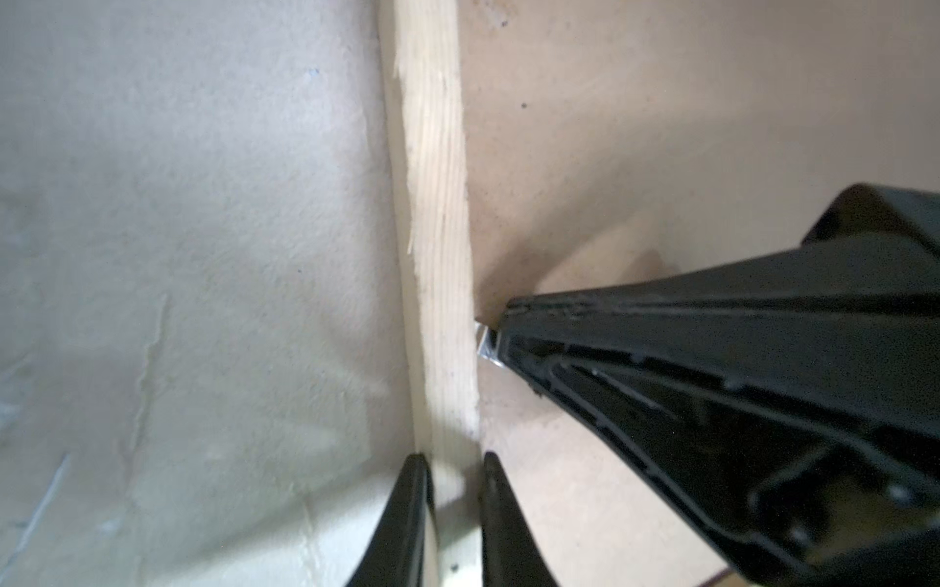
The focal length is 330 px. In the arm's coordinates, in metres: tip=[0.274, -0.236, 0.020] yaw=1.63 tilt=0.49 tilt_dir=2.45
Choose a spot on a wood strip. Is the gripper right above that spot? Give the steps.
Wood strip: pixel (416, 23)
Going straight down, the gripper lands at: (437, 451)
Gap right in the picture ≈ -0.011 m
Gap up in the picture ≈ 0.104 m
Picture right, in the arm's axes = (cos(yaw), sin(yaw)) = (cos(1.63), sin(1.63)) = (-0.059, 0.998)
Picture up, in the arm's axes = (-sin(yaw), cos(yaw)) = (-0.998, -0.059)
Move = gap right × picture right + gap up × picture up = -0.011 × (-0.059, 0.998) + 0.104 × (-0.998, -0.059) = (-0.103, -0.017) m
Target = tip + move = (0.274, -0.236) + (-0.103, -0.017) = (0.171, -0.253) m
Distance to move = √((-0.103)² + (-0.017)²) = 0.104 m
Lined up (within 0.02 m)? 0.104 ≥ 0.02, so no
